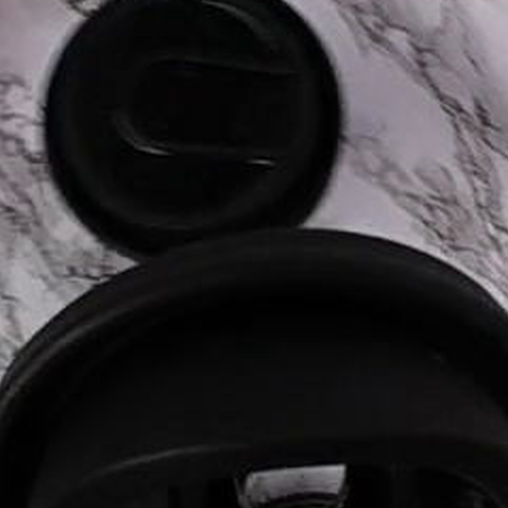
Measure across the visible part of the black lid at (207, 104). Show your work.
Actual size ≈ 8.3 cm
Opposite edges: (44, 138), (334, 79)
Size in pixels = √((334 − 44)² + (138 − 79)²) = 296 px
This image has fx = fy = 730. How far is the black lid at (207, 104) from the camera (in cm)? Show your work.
Distance = focal length × actual size / size in pixels = 730 × 8.3 / 296 = 20.5 cm
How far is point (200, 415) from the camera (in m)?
0.071
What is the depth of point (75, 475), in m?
0.072
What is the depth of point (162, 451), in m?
0.068
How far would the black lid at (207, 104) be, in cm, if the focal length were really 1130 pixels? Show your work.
Distance = focal length × actual size / size in pixels = 1130 × 8.3 / 296 = 31.7 cm
